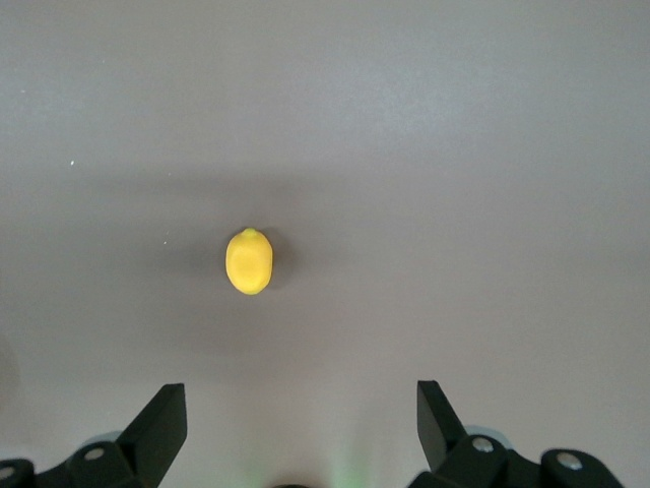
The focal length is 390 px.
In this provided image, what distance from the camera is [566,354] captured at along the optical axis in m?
0.598

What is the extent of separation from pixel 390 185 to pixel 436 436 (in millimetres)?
436

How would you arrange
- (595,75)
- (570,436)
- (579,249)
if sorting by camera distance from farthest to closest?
(570,436) → (579,249) → (595,75)

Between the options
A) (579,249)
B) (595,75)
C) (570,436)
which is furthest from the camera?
(570,436)

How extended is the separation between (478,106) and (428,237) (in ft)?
0.598

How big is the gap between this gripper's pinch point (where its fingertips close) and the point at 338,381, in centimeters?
48.0

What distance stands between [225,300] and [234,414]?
20.0 cm

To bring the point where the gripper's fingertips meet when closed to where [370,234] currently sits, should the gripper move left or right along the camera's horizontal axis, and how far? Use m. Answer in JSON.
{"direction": "right", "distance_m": 0.070}

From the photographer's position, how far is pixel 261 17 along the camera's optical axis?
1.566 ft

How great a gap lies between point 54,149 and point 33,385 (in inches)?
15.13

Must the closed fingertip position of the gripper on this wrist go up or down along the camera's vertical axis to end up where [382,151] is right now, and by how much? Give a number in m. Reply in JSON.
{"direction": "up", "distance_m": 0.183}

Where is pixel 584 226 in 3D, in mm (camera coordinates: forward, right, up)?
(543, 358, 27)

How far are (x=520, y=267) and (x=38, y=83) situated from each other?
69.5cm

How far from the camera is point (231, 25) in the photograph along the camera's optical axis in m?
0.480

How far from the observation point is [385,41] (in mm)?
482

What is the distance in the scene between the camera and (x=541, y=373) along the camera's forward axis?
0.608m

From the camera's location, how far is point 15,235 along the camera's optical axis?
0.559m

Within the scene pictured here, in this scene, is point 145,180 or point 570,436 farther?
point 570,436

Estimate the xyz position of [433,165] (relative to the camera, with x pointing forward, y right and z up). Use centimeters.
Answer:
(52.3, 14.1, 10.7)

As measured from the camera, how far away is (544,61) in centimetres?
48.6

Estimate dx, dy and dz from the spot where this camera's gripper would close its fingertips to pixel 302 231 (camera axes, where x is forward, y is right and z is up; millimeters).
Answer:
(388, -25, 80)

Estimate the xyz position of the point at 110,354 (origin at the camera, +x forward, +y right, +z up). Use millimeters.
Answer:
(609, -340, -170)

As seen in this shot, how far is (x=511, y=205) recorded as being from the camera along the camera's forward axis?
537mm

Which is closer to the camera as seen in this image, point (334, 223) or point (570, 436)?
point (334, 223)

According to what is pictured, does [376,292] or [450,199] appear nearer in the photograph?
[450,199]

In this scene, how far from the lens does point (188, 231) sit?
55.4 cm

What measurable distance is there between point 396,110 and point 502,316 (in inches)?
13.27
